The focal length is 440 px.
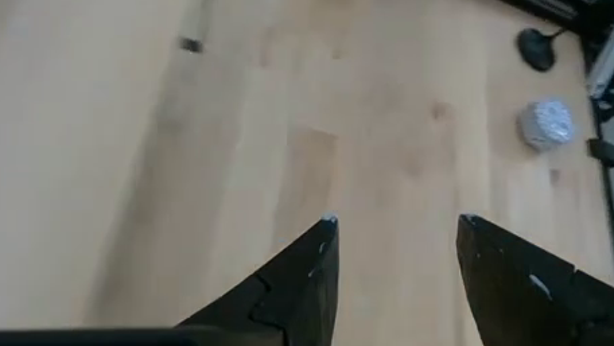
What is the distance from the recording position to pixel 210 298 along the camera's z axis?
0.351m

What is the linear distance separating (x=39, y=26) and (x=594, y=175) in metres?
0.603

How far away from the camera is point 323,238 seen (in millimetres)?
91

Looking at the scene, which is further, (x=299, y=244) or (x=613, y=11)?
(x=613, y=11)

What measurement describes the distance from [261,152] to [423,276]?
0.193 meters

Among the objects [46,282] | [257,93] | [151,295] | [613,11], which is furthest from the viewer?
[613,11]

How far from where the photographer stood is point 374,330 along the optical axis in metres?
0.381

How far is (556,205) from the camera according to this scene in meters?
0.498

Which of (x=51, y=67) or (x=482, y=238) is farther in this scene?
(x=51, y=67)

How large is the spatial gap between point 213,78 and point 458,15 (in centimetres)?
34.2

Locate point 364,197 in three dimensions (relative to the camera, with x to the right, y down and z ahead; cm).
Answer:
(5.6, 2.3, 42.1)

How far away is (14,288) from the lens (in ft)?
0.621

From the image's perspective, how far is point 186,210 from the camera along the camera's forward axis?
36.7cm

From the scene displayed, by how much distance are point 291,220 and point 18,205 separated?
22.2 cm

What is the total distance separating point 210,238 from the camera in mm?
365

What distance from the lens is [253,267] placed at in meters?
0.369

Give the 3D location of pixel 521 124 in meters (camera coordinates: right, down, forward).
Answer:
(0.268, -0.060, 0.516)

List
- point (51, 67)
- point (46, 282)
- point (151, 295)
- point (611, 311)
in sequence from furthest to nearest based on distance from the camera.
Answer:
point (151, 295), point (51, 67), point (46, 282), point (611, 311)

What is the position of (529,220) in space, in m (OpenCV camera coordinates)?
(0.256, 0.055, 0.478)

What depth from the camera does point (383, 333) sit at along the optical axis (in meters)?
0.382

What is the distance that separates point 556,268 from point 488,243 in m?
0.014

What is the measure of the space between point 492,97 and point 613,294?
0.511 metres
